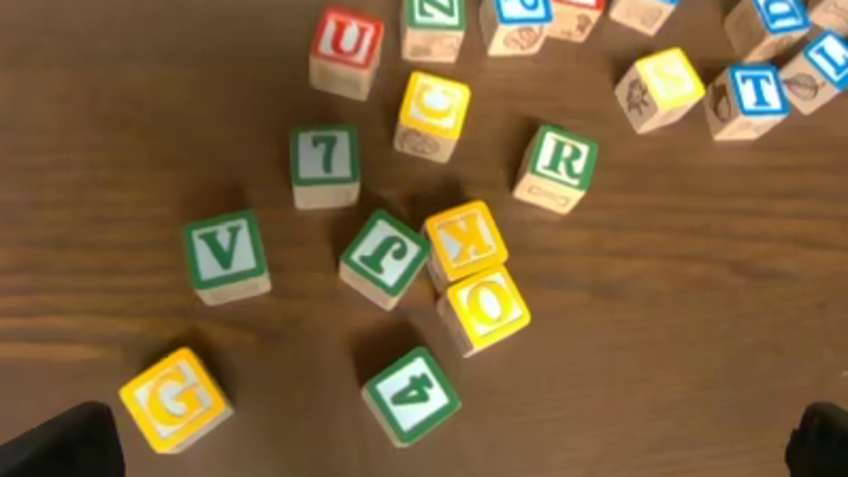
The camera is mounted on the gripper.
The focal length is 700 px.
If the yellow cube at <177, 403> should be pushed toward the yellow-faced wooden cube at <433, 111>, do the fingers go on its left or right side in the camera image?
left
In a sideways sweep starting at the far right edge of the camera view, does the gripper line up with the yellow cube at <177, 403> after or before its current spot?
after
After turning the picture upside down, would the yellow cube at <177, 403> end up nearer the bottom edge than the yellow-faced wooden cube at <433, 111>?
no
